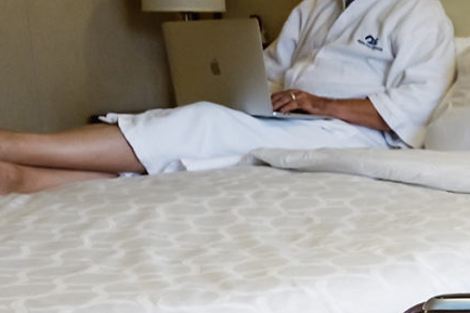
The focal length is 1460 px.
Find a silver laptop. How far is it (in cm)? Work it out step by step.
Position in the image: (221, 65)
Edge pixels: (161, 26), (324, 117)
Span in the image = sqrt((324 - 161)^2 + (117 - 26)^2) = 187 px
Actual span ≈ 33.7 cm
Depth = focal length * actual span / span in the image = 1460 * 33.7 / 187 = 263.1 cm
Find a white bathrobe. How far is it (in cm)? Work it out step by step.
Position in the image: (321, 65)
Edge pixels: (138, 155), (451, 28)
Span in the image = sqrt((451 - 138)^2 + (155 - 28)^2) = 338 px
Actual span ≈ 63.2 cm
Depth = focal length * actual span / span in the image = 1460 * 63.2 / 338 = 273.0 cm
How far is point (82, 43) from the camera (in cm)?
345.2
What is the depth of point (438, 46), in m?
2.734
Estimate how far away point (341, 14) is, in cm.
285.0
